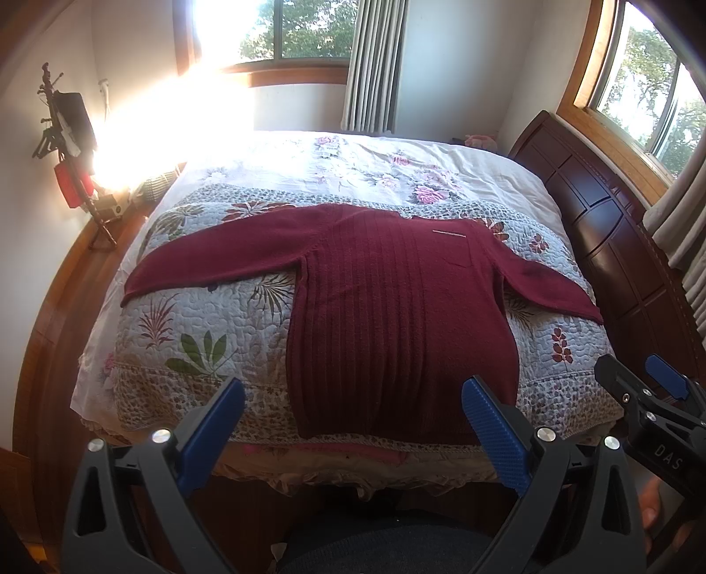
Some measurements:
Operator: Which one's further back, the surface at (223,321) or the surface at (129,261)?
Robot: the surface at (129,261)
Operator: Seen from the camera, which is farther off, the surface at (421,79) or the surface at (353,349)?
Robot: the surface at (421,79)
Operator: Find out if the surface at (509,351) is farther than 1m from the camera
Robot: no
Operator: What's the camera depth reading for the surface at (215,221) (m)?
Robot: about 0.555m
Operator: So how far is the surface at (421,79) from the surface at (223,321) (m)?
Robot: about 2.106m
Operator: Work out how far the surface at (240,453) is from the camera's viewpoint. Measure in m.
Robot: about 0.550m
